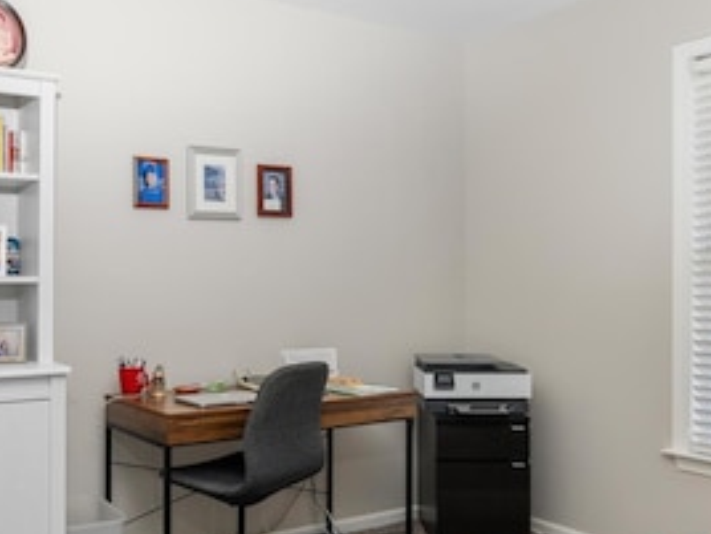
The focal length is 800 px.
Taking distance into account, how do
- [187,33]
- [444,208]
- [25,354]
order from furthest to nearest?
[444,208], [187,33], [25,354]

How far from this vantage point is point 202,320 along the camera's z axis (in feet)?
11.5

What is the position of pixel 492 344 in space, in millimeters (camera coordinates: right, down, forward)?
(683, 406, 4320)

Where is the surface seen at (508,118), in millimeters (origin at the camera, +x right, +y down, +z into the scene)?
(743, -750, 4262)

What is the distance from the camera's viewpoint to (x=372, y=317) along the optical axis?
4091 millimetres

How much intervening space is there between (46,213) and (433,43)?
8.11 feet

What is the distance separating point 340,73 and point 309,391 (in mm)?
1822

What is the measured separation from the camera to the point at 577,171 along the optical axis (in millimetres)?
3934

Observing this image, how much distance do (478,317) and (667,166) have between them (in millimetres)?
1229

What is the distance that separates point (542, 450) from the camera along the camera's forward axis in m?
4.05

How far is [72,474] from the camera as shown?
3.06 m

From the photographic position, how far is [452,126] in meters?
4.45

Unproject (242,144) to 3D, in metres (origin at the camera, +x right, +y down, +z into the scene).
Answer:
(-0.53, -0.56, 3.65)

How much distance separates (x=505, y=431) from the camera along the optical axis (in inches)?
146

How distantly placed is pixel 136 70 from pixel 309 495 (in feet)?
6.94

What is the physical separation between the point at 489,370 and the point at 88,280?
1829 mm

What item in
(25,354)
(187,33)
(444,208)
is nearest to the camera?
(25,354)

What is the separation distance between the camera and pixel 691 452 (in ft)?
11.4

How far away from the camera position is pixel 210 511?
3482mm

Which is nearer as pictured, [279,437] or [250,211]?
[279,437]

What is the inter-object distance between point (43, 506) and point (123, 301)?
38.7 inches

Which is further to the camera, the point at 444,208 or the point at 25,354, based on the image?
the point at 444,208

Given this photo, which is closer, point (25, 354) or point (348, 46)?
point (25, 354)
